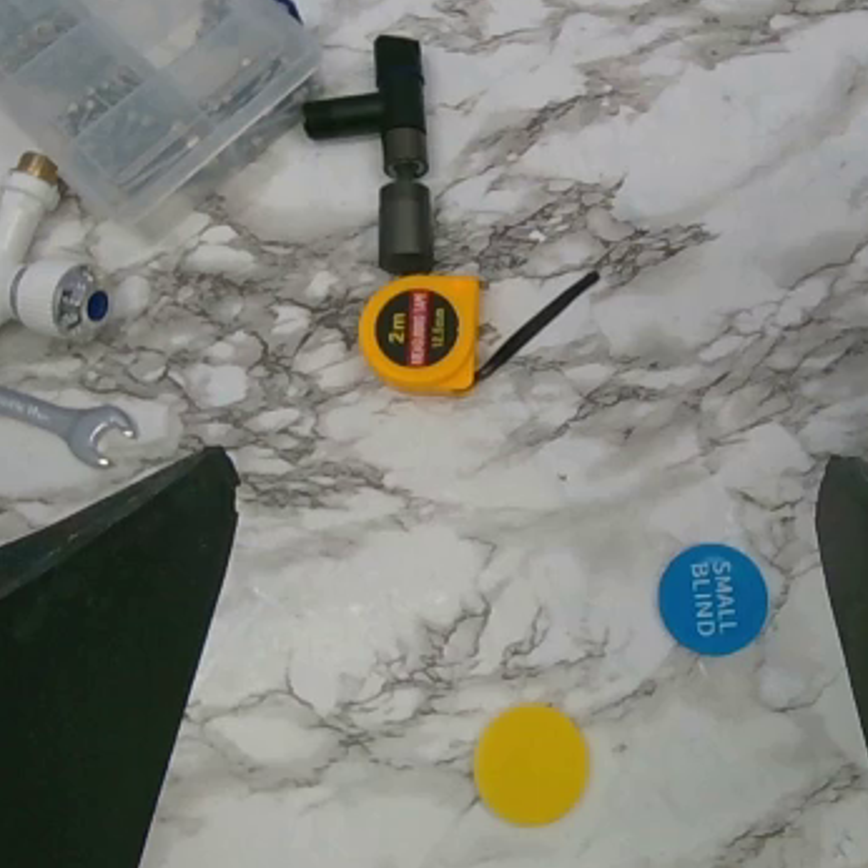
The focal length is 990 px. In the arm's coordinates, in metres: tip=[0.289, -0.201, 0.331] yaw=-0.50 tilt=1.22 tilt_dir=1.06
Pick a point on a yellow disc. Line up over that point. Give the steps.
Yellow disc: pixel (535, 748)
Where the gripper would land: (536, 633)
Gap right in the image ~ 0.000 m
Gap up in the image ~ -0.049 m
Image right, in the arm's axes = (cos(yaw), sin(yaw)) = (cos(-0.50), sin(-0.50)) = (0.878, -0.479)
Image up, in the arm's axes = (-sin(yaw), cos(yaw)) = (0.479, 0.878)
Move = gap right * image right + gap up * image up = 0.000 * (0.878, -0.479) + (-0.049) * (0.479, 0.878) = (-0.023, -0.043) m
New position = tip + move = (0.289, -0.201) + (-0.023, -0.043) = (0.266, -0.244) m
Length of the move = sqrt((-0.023)**2 + (-0.043)**2) = 0.049 m
Lined up before the move (within 0.02 m)? 0.049 >= 0.02, so no
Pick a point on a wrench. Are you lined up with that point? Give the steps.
Wrench: pixel (76, 427)
Where the gripper would land: (536, 633)
Gap right in the image ~ -0.221 m
Gap up in the image ~ 0.097 m
Image right, in the arm's axes = (cos(yaw), sin(yaw)) = (cos(-0.50), sin(-0.50)) = (0.878, -0.479)
Image up, in the arm's axes = (-sin(yaw), cos(yaw)) = (0.479, 0.878)
Move = gap right * image right + gap up * image up = -0.221 * (0.878, -0.479) + 0.097 * (0.479, 0.878) = (-0.148, 0.191) m
New position = tip + move = (0.289, -0.201) + (-0.148, 0.191) = (0.141, -0.010) m
Length of the move = sqrt((-0.148)**2 + 0.191**2) = 0.242 m
Lined up (within 0.02 m)? 0.242 >= 0.02, so no
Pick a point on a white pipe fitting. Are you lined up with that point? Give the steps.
White pipe fitting: pixel (53, 297)
Where the gripper would land: (536, 633)
Gap right in the image ~ -0.223 m
Gap up in the image ~ 0.147 m
Image right, in the arm's axes = (cos(yaw), sin(yaw)) = (cos(-0.50), sin(-0.50)) = (0.878, -0.479)
Image up, in the arm's axes = (-sin(yaw), cos(yaw)) = (0.479, 0.878)
Move = gap right * image right + gap up * image up = -0.223 * (0.878, -0.479) + 0.147 * (0.479, 0.878) = (-0.125, 0.236) m
New position = tip + move = (0.289, -0.201) + (-0.125, 0.236) = (0.164, 0.035) m
Length of the move = sqrt((-0.125)**2 + 0.236**2) = 0.267 m
Lined up (within 0.02 m)? 0.267 >= 0.02, so no
